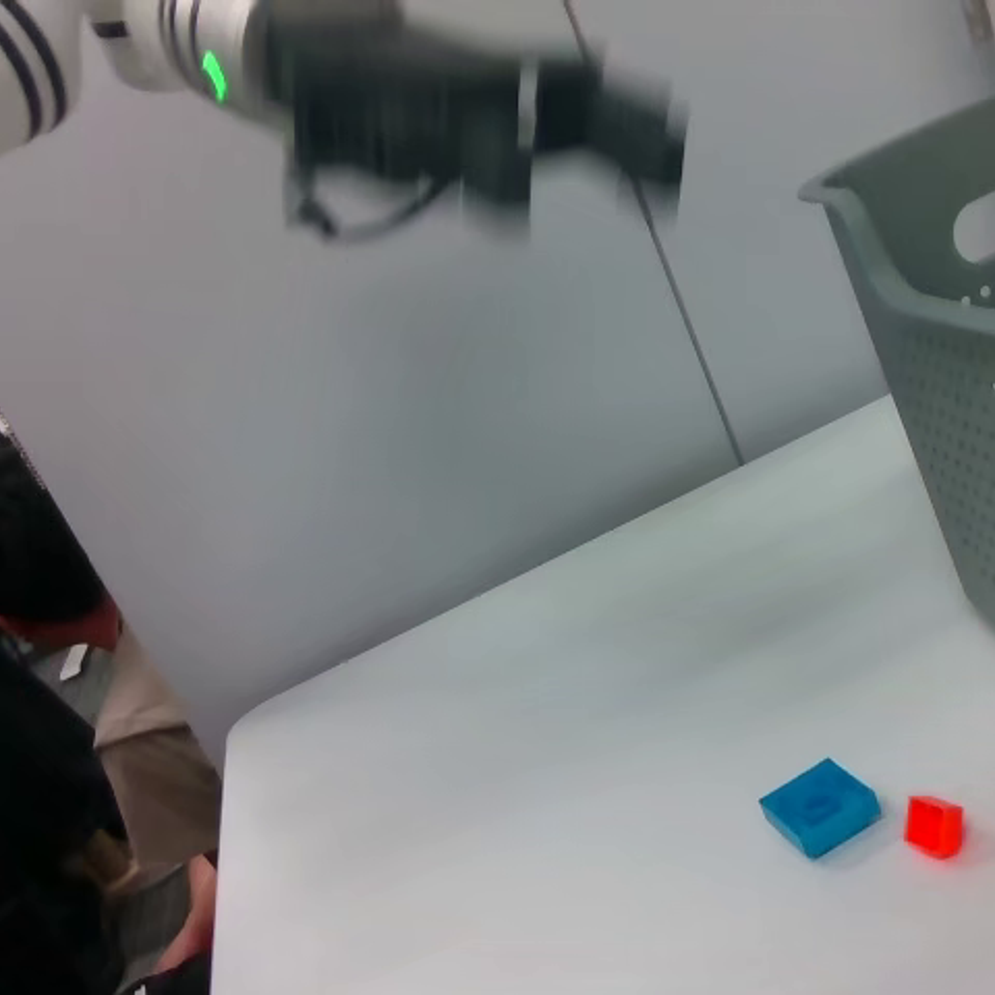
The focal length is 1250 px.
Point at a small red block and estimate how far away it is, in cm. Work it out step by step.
Pixel: (933, 828)
Endpoints: (906, 822), (963, 832)
Size in the image = sqrt((963 - 906)^2 + (832 - 822)^2) = 58 px
True size: about 2.0 cm
Depth = focal length * true size / size in the image = 1250 * 2.0 / 58 = 43.1 cm
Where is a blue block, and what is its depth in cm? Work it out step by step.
Pixel: (823, 807)
Endpoints: (783, 832), (860, 784)
Size in the image = sqrt((860 - 783)^2 + (832 - 784)^2) = 91 px
True size: about 3.3 cm
Depth = focal length * true size / size in the image = 1250 * 3.3 / 91 = 45.3 cm
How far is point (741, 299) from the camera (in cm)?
83.6
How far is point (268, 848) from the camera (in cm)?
60.7
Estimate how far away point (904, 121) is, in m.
0.83
